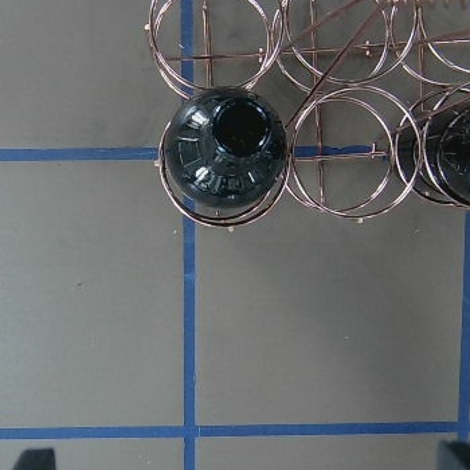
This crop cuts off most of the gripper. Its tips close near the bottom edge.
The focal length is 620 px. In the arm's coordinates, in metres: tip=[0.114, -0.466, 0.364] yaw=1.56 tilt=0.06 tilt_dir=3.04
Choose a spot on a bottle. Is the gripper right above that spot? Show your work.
Bottle: pixel (224, 141)
Going straight down, the gripper lands at: (209, 283)
Error right in the picture ~ 0.002 m
Error up in the picture ~ 0.093 m
Picture right, in the arm's axes = (cos(yaw), sin(yaw)) = (cos(1.56), sin(1.56)) = (0.011, 1.000)
Picture up, in the arm's axes = (-sin(yaw), cos(yaw)) = (-1.000, 0.011)
Move = error right * picture right + error up * picture up = 0.002 * (0.011, 1.000) + 0.093 * (-1.000, 0.011) = (-0.093, 0.003) m
Target = tip + move = (0.114, -0.466) + (-0.093, 0.003) = (0.021, -0.463) m
Length of the move = sqrt((-0.093)**2 + 0.003**2) = 0.093 m
Lined up (within 0.02 m)? 0.093 >= 0.02, so no
